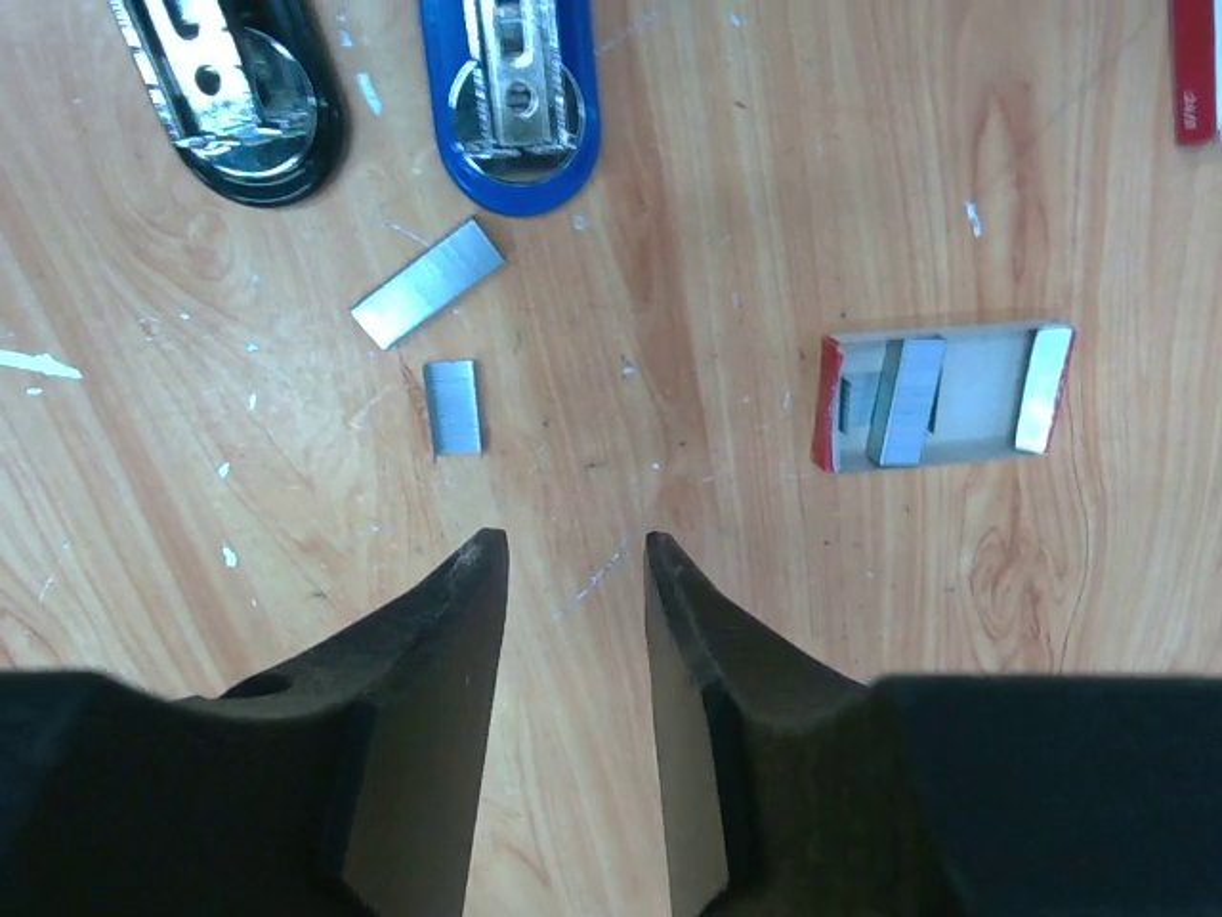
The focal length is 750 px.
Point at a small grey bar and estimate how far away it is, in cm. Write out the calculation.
Location: (464, 256)
Opposite edges: (367, 331), (489, 239)
Size in pixels = sqrt((489 - 367)^2 + (331 - 239)^2) = 153 px
Real size ≈ 3.6 cm
Distance = focal length * real size / size in pixels = 750 * 3.6 / 153 = 17.6 cm
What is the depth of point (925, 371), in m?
0.199
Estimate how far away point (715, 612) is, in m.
0.100
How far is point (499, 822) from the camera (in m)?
0.257
